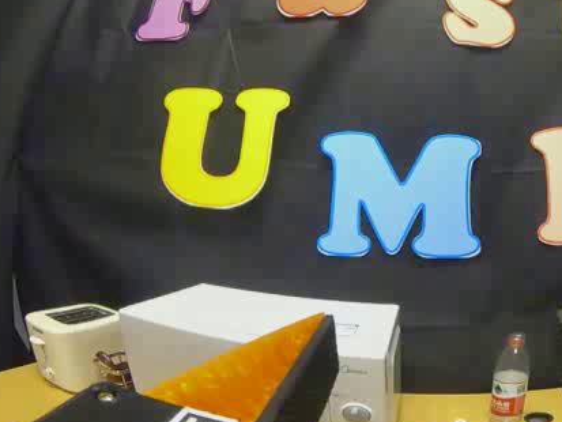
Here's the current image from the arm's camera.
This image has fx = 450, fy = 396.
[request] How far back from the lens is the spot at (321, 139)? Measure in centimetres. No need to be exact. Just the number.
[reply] 94
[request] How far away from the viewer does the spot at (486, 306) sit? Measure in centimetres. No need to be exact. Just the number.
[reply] 82
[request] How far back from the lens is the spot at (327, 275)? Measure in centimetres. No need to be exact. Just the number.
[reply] 92
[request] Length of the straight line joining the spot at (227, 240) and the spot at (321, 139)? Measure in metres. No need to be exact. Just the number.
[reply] 0.33
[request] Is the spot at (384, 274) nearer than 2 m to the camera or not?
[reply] Yes.
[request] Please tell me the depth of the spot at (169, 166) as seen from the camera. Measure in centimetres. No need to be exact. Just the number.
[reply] 103
